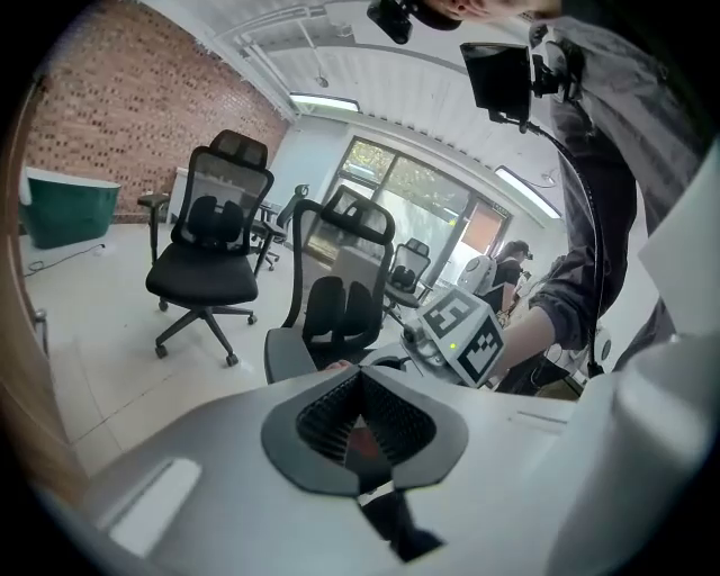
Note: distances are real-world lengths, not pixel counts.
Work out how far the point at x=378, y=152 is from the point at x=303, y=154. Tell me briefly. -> Approximately 1.48 m.
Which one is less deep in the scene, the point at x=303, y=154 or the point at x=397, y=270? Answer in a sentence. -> The point at x=397, y=270 is closer to the camera.
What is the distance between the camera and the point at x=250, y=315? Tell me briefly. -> Maybe 1.09 m.
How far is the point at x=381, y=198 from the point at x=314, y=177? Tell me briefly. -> About 1.35 m, straight-line.
